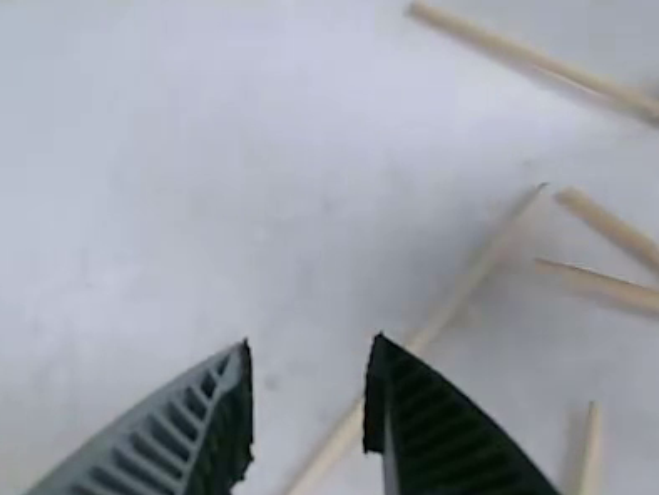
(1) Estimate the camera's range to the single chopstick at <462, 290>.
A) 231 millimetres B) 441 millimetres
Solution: A) 231 millimetres
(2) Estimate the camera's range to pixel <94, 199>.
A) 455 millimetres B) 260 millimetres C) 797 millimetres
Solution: B) 260 millimetres
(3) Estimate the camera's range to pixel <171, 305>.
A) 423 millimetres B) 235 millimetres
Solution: B) 235 millimetres
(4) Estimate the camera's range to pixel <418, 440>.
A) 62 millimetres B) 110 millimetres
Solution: B) 110 millimetres
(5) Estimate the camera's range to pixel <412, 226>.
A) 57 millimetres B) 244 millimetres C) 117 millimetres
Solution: B) 244 millimetres
